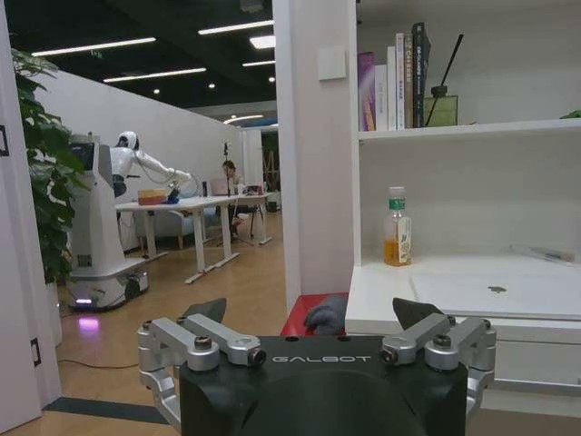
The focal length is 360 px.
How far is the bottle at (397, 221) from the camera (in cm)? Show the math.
Actual size ≈ 19.9 cm
Opposite edges: (397, 187), (397, 265)
Size in the image = 265 - 187 = 78 px
Depth = focal length · actual size / size in the image = 360 · 19.9 / 78 = 91.8 cm
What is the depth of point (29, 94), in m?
2.035
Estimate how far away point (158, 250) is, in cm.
495.3
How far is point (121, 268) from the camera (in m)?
2.837
